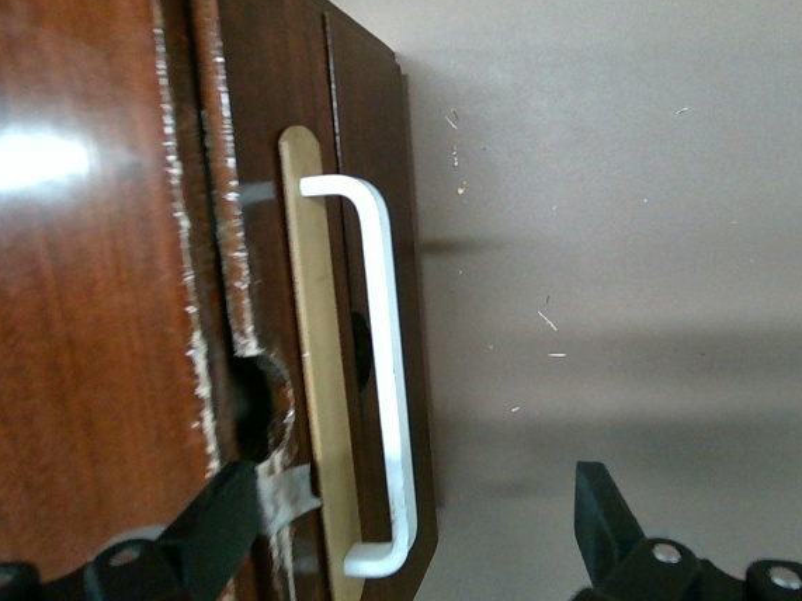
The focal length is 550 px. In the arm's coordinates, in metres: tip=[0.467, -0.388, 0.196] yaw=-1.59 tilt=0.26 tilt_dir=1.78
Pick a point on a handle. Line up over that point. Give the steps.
Handle: at (388, 391)
Where the gripper would land: (511, 320)
Offset right in the image ≈ -0.025 m
Offset up in the image ≈ 0.010 m (as if seen from straight overhead; perspective puts the point's pixel below the landing spot)
Image right, in the arm's axes = (cos(yaw), sin(yaw)) = (cos(-1.59), sin(-1.59)) = (-0.019, -1.000)
Image up, in the arm's axes = (-sin(yaw), cos(yaw)) = (1.000, -0.019)
Move = offset right * image right + offset up * image up = -0.025 * (-0.019, -1.000) + 0.010 * (1.000, -0.019) = (0.010, 0.025) m
Target = tip + move = (0.467, -0.388) + (0.010, 0.025) = (0.477, -0.363) m
Length of the move = sqrt(0.010^2 + 0.025^2) = 0.027 m
Lined up to begin with (within 0.02 m)? 0.027 >= 0.02, so no
